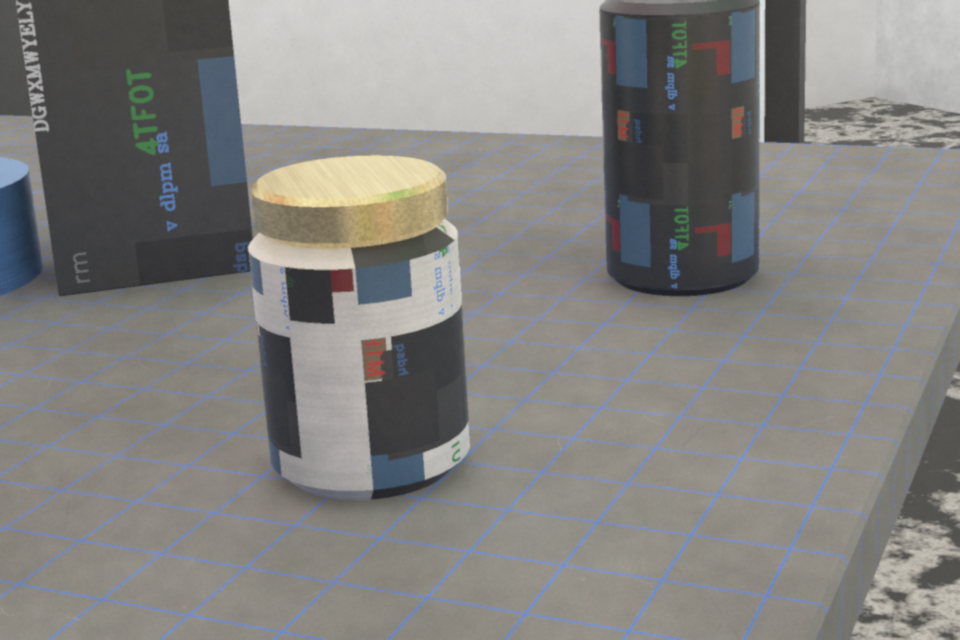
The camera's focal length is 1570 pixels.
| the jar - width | 6.3 centimeters |
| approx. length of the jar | 10.7 centimeters |
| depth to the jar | 45.8 centimeters |
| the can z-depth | 63.4 centimeters |
